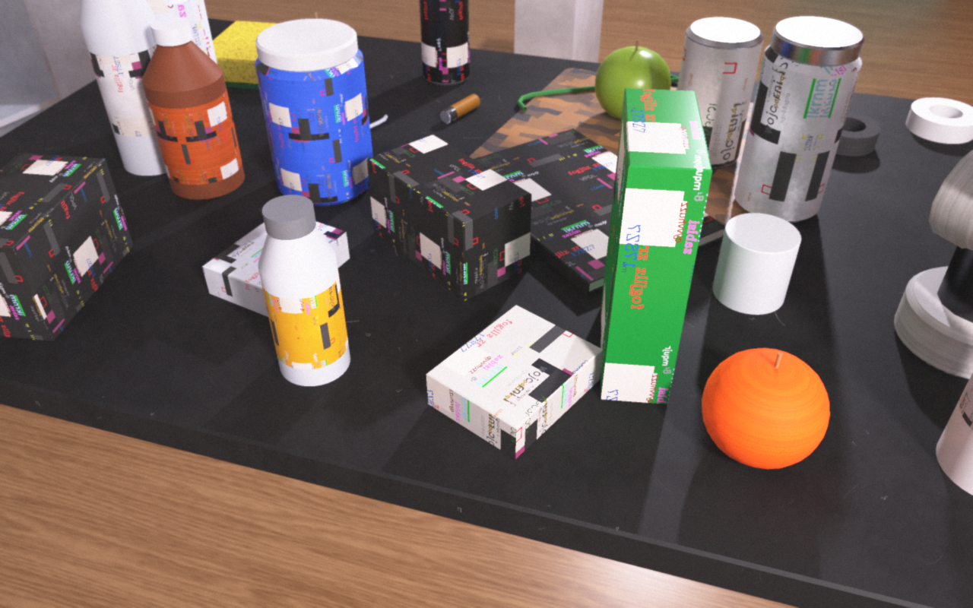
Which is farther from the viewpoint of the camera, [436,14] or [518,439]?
[436,14]

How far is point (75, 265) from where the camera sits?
0.601 meters

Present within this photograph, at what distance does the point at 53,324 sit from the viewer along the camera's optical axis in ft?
1.908

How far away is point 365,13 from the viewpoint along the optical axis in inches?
116.70

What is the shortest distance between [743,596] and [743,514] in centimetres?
76.2

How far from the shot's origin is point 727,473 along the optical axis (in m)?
0.490

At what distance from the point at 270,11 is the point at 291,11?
0.251 feet

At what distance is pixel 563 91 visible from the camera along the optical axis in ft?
2.950

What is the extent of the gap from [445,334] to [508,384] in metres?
0.096

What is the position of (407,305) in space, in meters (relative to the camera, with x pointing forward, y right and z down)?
(0.615, -0.059, 0.001)

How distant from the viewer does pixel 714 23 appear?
0.728 m

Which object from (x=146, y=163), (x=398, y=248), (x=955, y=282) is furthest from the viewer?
(x=146, y=163)

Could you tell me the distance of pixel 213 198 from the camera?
735 mm

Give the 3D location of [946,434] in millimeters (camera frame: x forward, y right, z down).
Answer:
(490, 274, 78)

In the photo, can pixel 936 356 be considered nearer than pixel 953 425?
No

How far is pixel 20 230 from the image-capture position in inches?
21.60

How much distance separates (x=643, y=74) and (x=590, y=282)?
0.286 m
